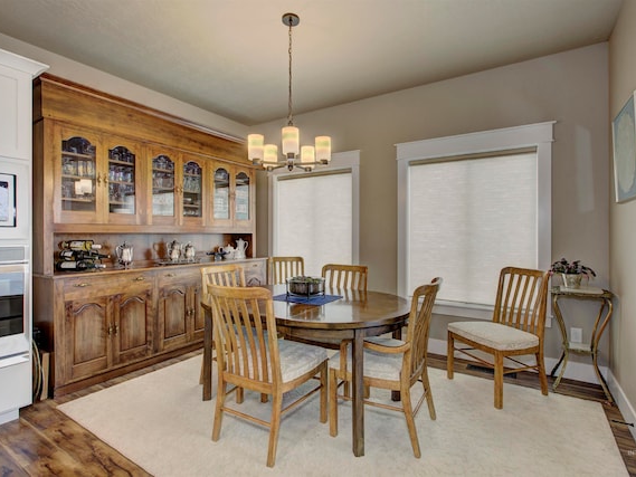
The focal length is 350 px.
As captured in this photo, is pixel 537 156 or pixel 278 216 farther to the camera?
pixel 278 216

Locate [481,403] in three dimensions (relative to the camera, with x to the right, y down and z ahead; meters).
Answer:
(1.22, 1.23, 2.61)

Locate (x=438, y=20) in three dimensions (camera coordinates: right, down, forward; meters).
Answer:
(0.91, -1.63, 2.63)

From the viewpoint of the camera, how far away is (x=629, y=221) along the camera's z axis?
232 cm

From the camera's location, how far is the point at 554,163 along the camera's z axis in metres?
3.10

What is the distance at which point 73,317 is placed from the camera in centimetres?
284

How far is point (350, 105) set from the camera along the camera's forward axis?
426 centimetres

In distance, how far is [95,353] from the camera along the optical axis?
2.99 m

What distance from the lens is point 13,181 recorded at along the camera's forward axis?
96.5 inches

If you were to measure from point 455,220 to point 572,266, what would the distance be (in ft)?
3.59

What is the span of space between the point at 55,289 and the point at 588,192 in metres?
4.41

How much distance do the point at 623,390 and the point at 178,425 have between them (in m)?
3.11

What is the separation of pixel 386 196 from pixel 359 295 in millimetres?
1572

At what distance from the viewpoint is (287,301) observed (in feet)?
8.52

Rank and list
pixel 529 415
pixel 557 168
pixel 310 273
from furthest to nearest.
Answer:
pixel 310 273
pixel 557 168
pixel 529 415

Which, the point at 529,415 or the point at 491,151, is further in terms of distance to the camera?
the point at 491,151

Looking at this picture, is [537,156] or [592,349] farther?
[537,156]

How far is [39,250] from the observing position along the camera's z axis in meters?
2.84

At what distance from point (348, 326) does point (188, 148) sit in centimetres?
292

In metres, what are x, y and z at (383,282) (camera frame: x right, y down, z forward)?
(0.76, 0.50, 4.04)

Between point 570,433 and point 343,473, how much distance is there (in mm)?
1503

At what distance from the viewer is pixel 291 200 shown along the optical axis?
4.89 meters

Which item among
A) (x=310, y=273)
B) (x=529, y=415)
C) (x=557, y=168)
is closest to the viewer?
(x=529, y=415)
